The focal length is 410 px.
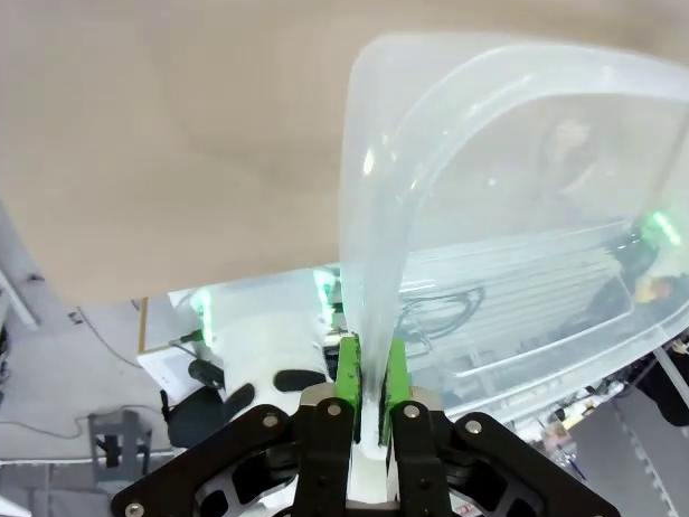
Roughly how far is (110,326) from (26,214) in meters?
1.588

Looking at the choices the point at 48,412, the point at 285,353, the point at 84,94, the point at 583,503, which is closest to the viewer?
the point at 583,503

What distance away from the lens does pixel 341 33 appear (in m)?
0.207

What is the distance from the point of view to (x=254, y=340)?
40.3cm

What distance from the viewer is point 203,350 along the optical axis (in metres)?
0.522

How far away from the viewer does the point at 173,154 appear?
234 mm

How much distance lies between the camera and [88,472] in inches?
90.09

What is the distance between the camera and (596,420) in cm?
255.8

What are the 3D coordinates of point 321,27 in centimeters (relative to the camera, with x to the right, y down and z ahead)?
(-1.3, -12.9, 20.2)

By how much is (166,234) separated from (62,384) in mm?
2161

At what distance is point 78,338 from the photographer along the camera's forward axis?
1557mm

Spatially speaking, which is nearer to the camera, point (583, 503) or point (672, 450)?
point (583, 503)

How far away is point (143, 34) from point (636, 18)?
1.161ft

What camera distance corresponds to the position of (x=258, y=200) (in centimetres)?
27.6

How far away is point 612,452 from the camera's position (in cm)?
233.2

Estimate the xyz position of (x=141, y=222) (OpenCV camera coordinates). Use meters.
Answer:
(-0.143, -0.026, 0.260)

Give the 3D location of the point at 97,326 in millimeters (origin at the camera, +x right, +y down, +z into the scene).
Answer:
(-1086, 292, 1540)

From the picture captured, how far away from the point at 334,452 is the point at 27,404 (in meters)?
2.709

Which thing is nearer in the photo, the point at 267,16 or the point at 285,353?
the point at 267,16

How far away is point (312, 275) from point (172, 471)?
412 mm

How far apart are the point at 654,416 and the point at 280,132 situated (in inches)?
135.28

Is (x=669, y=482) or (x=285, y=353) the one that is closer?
(x=285, y=353)

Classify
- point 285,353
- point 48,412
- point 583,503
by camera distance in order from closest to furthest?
point 583,503 < point 285,353 < point 48,412
